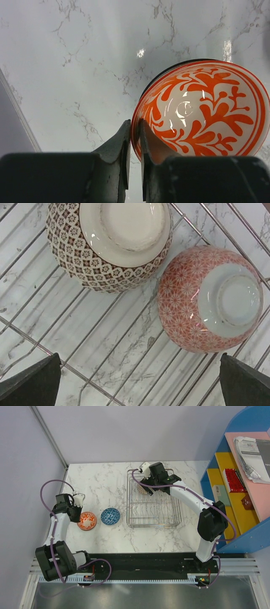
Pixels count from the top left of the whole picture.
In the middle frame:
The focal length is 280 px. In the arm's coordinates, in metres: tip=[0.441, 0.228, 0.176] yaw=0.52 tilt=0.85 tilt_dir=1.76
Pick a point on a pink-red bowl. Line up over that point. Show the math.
Pink-red bowl: at (211, 298)
Where the gripper would land: (88, 334)
Gap right in the picture ≈ 0.098 m
Gap up in the picture ≈ 0.036 m
Picture right, in the arm's axes = (cos(yaw), sin(yaw)) = (cos(0.52), sin(0.52)) = (0.868, 0.497)
Picture up, in the arm's axes = (-sin(yaw), cos(yaw)) = (-0.497, 0.868)
Move = gap right × picture right + gap up × picture up = 0.098 × (0.868, 0.497) + 0.036 × (-0.497, 0.868) = (0.067, 0.080) m
Goal = tip + move = (0.441, 0.228) + (0.067, 0.080) = (0.508, 0.308) m
Length of the move = √(0.067² + 0.080²) = 0.104 m
Lined up already (within 0.02 m)? 0.104 ≥ 0.02, so no
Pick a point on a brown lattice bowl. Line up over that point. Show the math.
Brown lattice bowl: at (108, 225)
Where the gripper would land: (88, 334)
Gap right in the picture ≈ 0.001 m
Gap up in the picture ≈ 0.088 m
Picture right, in the arm's axes = (cos(yaw), sin(yaw)) = (cos(0.52), sin(0.52)) = (0.868, 0.497)
Picture up, in the arm's axes = (-sin(yaw), cos(yaw)) = (-0.497, 0.868)
Move = gap right × picture right + gap up × picture up = 0.001 × (0.868, 0.497) + 0.088 × (-0.497, 0.868) = (-0.043, 0.077) m
Goal = tip + move = (0.441, 0.228) + (-0.043, 0.077) = (0.398, 0.305) m
Length of the move = √((-0.043)² + 0.077²) = 0.088 m
Lined up already (within 0.02 m)? 0.088 ≥ 0.02, so no
